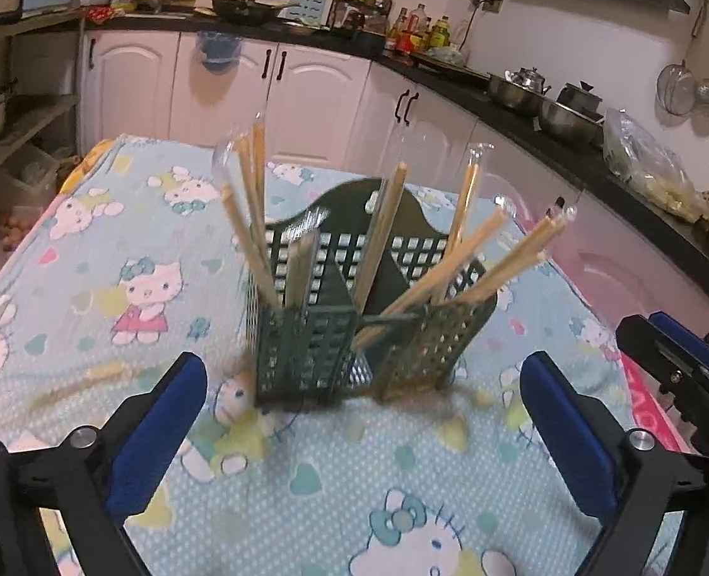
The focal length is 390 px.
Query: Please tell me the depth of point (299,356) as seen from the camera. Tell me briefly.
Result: From where the picture was taken, point (299,356) is about 26.4 centimeters away.
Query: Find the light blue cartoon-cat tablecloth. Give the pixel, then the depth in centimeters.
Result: (298,518), 22.5 centimeters
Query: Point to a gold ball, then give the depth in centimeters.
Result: I can't see the gold ball here.
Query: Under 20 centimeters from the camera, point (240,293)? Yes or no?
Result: no
